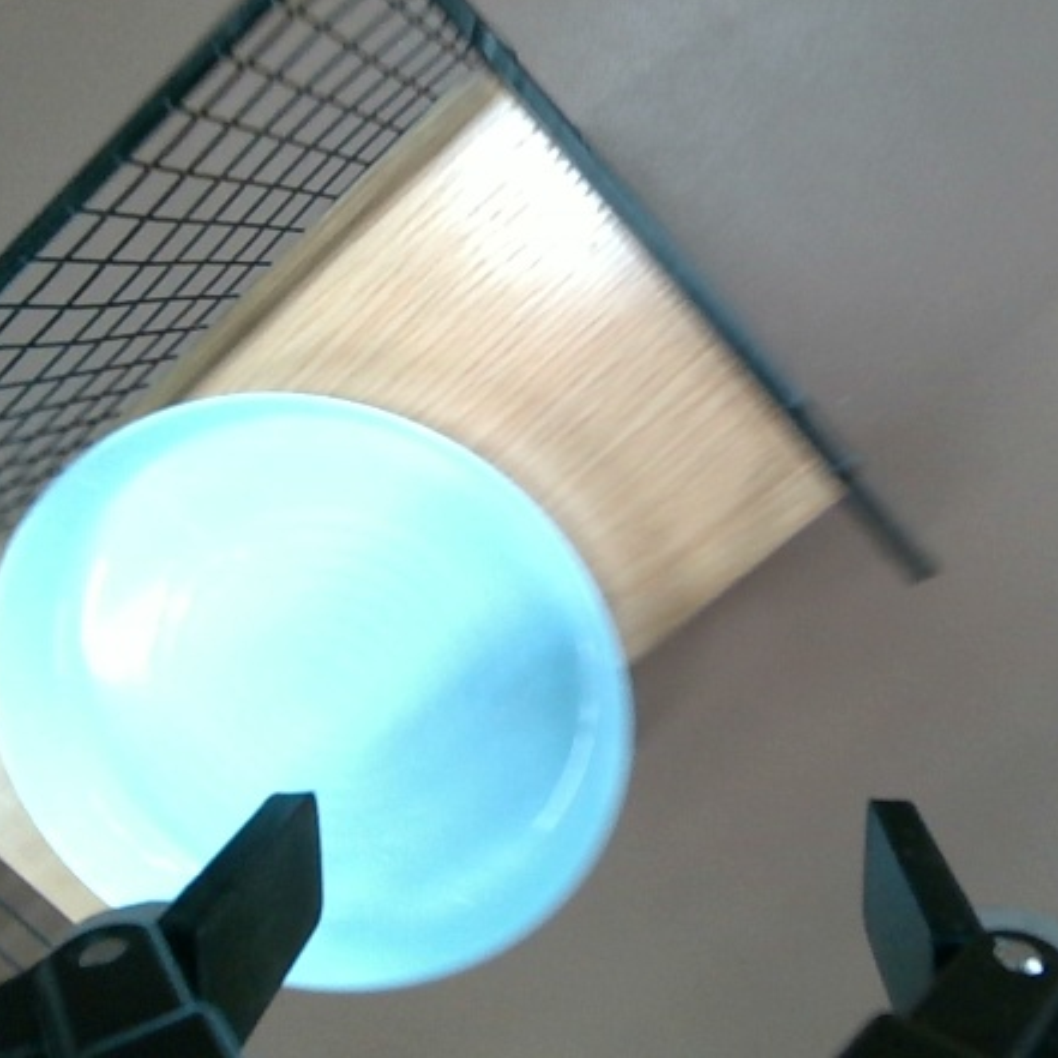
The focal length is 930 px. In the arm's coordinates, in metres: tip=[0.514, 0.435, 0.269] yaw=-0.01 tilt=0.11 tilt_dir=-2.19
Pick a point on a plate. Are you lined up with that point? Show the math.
Plate: at (301, 675)
Where the gripper would land: (646, 608)
Error right in the image ≈ -0.101 m
Error up in the image ≈ -0.016 m
Image right, in the arm's axes = (cos(yaw), sin(yaw)) = (cos(-0.01), sin(-0.01)) = (1.000, -0.010)
Image up, in the arm's axes = (-sin(yaw), cos(yaw)) = (0.010, 1.000)
Move = error right * image right + error up * image up = -0.101 * (1.000, -0.010) + (-0.016) * (0.010, 1.000) = (-0.101, -0.015) m
Goal = tip + move = (0.514, 0.435) + (-0.101, -0.015) = (0.413, 0.420) m
Length of the move = sqrt((-0.101)^2 + (-0.015)^2) = 0.102 m
Lined up (within 0.02 m)? 0.102 >= 0.02, so no
